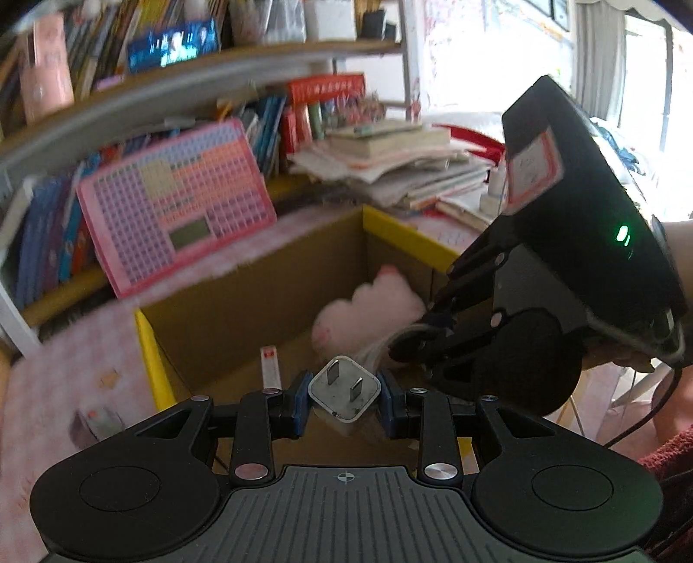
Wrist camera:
Along the viewing direction, how far away is the white charger plug near <345, 392>?

about 5.1 in

Tell me which of the yellow cardboard box near <150, 351> and the spot at pixel <292, 286> is more distant from the lens.

the spot at pixel <292, 286>

Give me the depth of the pink toy tablet near <173, 208>.

about 18.4 in

Please tell me the depth of the spot at pixel <312, 83> as seen from the camera.

about 24.1 in

How far away from the viewer does the spot at pixel <167, 368> sit?

about 8.8 in

